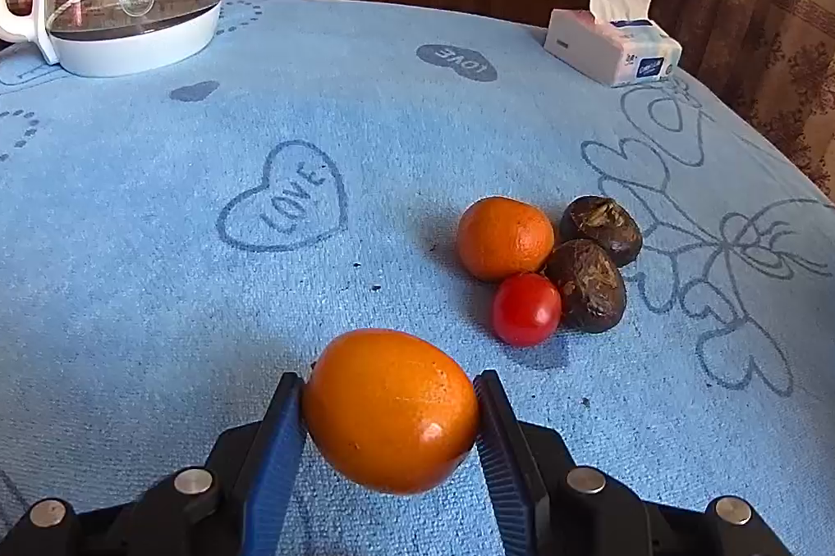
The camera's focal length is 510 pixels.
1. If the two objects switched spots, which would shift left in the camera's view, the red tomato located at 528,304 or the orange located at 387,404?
the red tomato
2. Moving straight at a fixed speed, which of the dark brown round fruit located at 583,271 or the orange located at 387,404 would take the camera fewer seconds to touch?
the orange
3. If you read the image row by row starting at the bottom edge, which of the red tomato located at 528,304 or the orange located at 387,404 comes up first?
the orange
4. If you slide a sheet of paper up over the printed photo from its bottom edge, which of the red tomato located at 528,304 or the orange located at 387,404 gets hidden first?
the orange
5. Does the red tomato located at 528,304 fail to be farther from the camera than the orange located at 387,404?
no
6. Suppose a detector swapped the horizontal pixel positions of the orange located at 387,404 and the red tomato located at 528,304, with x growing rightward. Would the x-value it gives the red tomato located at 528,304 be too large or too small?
too small
